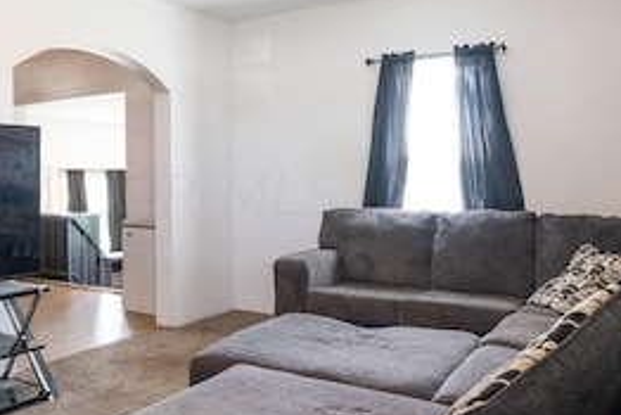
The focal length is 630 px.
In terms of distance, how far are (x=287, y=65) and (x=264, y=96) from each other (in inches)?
12.6

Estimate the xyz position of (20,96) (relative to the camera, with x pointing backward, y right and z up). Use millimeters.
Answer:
(-6913, -3456, 1323)

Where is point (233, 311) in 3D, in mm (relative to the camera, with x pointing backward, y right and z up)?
(-5402, -705, -891)

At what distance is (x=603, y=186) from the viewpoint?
4436 mm

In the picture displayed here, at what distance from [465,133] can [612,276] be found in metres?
1.42

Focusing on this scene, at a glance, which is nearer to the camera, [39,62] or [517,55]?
[517,55]

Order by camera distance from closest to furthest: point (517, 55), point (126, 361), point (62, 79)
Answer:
point (126, 361) < point (517, 55) < point (62, 79)

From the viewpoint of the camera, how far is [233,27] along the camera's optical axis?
543 centimetres

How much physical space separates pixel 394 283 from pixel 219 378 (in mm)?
2356

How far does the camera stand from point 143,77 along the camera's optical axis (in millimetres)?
4635

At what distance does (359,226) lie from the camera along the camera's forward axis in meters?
4.55

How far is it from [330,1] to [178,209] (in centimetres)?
201

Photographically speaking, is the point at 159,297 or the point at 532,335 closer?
the point at 532,335

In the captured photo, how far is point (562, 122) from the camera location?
4.50 metres

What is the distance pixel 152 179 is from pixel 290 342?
3.00 meters

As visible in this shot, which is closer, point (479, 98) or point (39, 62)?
point (479, 98)

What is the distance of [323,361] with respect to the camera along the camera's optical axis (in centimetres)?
255

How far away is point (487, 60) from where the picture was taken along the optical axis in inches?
181

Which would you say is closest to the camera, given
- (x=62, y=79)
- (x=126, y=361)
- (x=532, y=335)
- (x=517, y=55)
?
(x=532, y=335)

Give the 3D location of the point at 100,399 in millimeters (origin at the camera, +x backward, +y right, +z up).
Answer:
(-3194, -1122, -1013)

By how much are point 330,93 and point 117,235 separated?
4843 millimetres

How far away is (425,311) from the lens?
3.84 m

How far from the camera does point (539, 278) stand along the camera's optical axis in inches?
163
